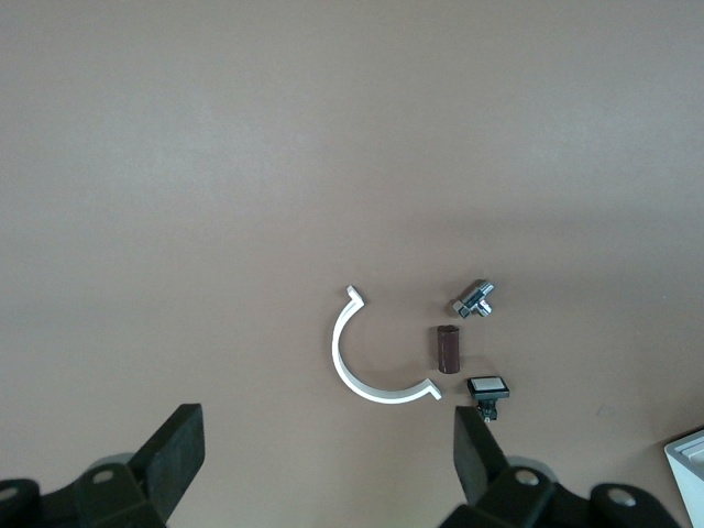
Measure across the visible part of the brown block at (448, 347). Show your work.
Real size ≈ 6.5 cm
Opposite edges: (448, 326), (448, 373)
Size in pixels = 373 - 326 = 47 px
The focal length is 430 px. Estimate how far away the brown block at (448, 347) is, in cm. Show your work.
Distance from the camera = focal length × real size / size in pixels = 430 × 6.5 / 47 = 59.5 cm
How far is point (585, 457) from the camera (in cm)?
63.5
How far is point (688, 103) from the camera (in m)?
0.538
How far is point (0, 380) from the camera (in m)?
0.603
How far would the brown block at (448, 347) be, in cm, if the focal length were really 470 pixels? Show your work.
Distance from the camera = focal length × real size / size in pixels = 470 × 6.5 / 47 = 65.0 cm
